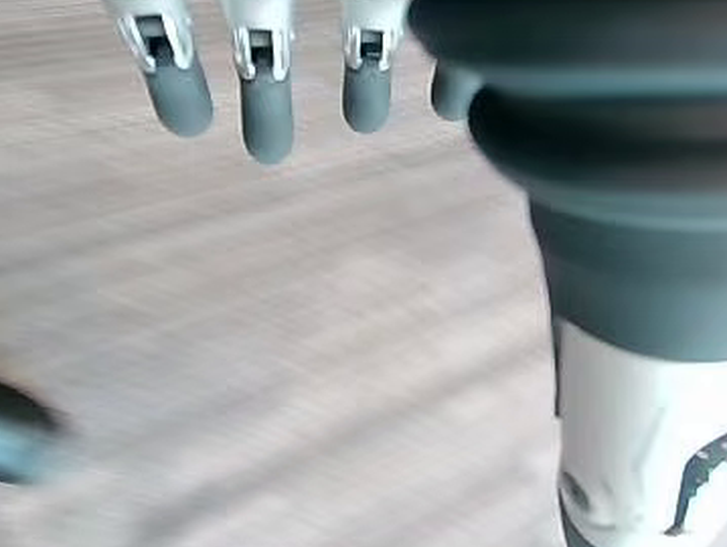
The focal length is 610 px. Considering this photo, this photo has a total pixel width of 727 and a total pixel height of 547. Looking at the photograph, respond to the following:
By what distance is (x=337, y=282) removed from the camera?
61.0 cm

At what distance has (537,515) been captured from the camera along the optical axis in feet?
2.350

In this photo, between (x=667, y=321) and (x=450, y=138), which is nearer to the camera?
(x=667, y=321)

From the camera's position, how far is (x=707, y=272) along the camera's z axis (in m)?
0.108

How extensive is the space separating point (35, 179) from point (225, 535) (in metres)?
0.355

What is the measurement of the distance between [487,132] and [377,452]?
1.837 ft

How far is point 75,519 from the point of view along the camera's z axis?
1.736ft

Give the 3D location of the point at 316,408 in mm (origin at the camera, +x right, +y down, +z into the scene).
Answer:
(-46, 131, 606)

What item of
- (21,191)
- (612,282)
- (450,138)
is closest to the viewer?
(612,282)

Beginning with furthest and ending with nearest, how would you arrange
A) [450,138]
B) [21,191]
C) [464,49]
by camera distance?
[450,138]
[21,191]
[464,49]

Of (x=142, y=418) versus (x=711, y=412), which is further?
(x=142, y=418)

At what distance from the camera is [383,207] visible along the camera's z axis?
2.061 feet

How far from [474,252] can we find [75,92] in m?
0.415

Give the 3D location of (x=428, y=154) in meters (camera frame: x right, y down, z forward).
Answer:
(0.069, -0.127, 0.646)

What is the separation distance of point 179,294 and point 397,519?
0.326m

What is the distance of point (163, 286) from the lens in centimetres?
54.3

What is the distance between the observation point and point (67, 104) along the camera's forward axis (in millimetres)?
504

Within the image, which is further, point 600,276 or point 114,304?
point 114,304

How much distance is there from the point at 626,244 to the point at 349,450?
54.6 cm

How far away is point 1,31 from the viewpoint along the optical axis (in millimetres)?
481

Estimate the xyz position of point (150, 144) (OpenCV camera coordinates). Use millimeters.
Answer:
(-184, -112, 532)

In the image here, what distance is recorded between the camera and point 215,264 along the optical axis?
22.10 inches

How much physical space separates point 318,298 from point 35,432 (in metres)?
0.263
